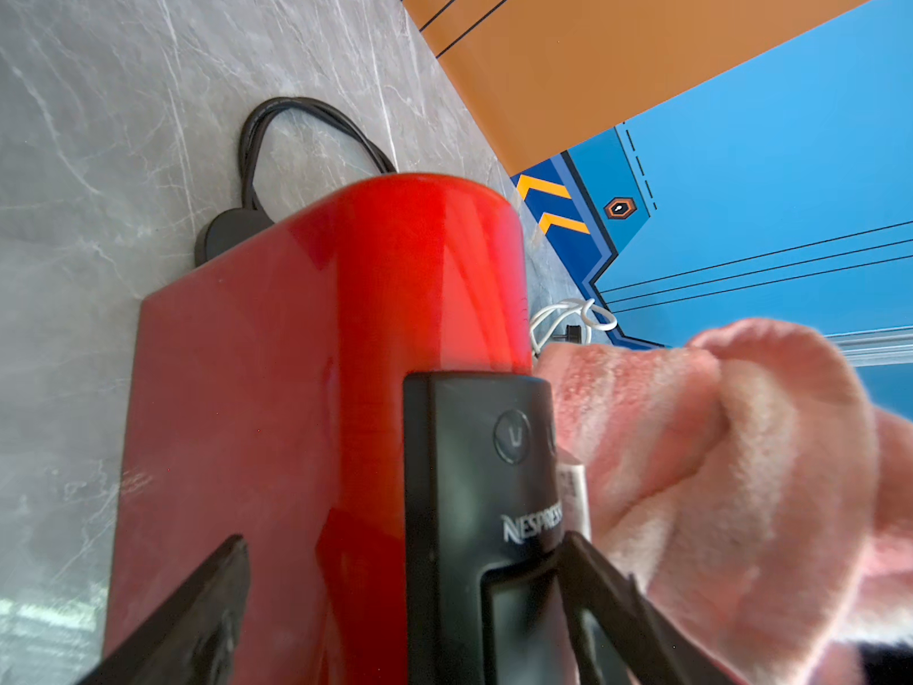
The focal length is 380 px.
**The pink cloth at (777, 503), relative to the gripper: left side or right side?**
Right.

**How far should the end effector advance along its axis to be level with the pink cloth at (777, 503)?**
Around 1.4 centimetres.

